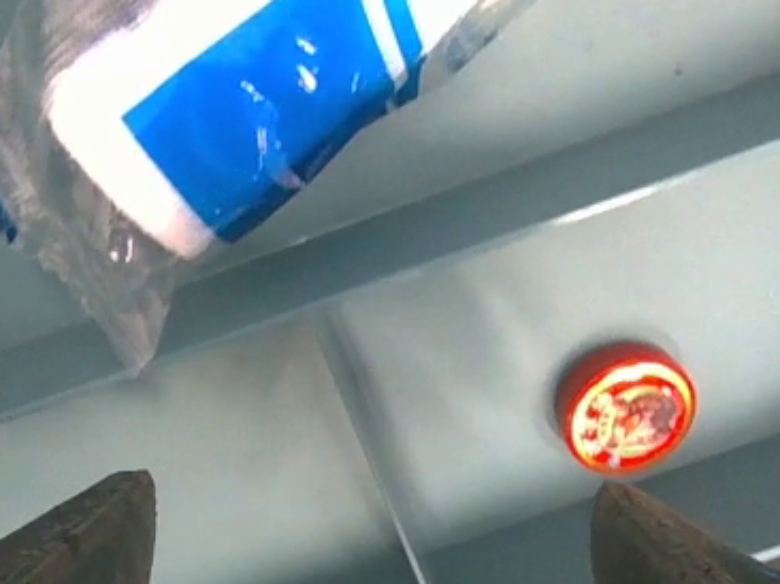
1. The small red disc at pixel (627, 401): how wide? [millimetres] Digits only.
25
